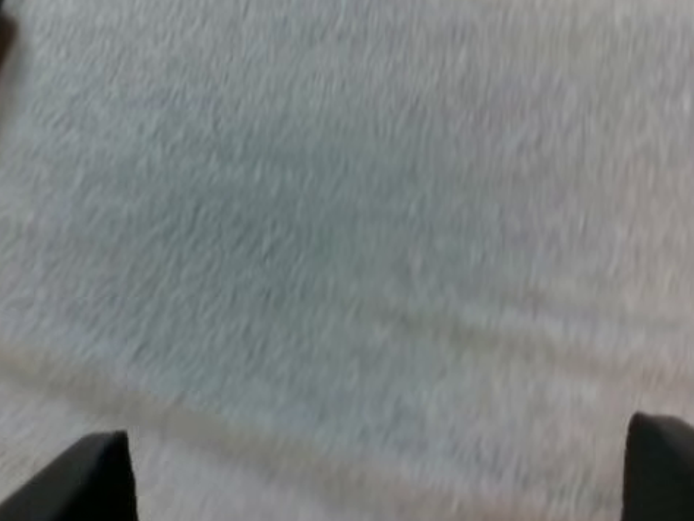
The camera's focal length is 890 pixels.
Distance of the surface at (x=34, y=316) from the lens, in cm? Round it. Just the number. 44
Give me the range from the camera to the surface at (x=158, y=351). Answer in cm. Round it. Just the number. 41
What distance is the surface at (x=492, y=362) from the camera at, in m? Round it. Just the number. 0.35
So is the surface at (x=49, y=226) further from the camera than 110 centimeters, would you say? No
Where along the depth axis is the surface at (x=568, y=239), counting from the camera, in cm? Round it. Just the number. 36
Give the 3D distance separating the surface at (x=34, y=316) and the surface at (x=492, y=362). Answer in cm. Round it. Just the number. 23
